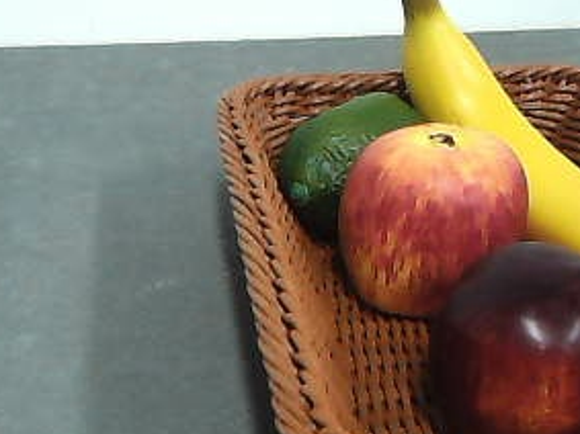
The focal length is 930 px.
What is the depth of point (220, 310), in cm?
38.7
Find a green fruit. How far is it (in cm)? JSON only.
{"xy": [316, 158], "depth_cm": 39.3}
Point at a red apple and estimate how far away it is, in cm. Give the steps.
Location: (435, 197)
Edges: (349, 274), (501, 141)
Span in the image = √((501 - 349)² + (274 - 141)²) = 202 px
Physical span ≈ 7.4 cm
Distance = focal length × physical span / span in the image = 930 × 7.4 / 202 = 34.1 cm
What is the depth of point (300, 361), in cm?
25.6
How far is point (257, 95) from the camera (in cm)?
43.3
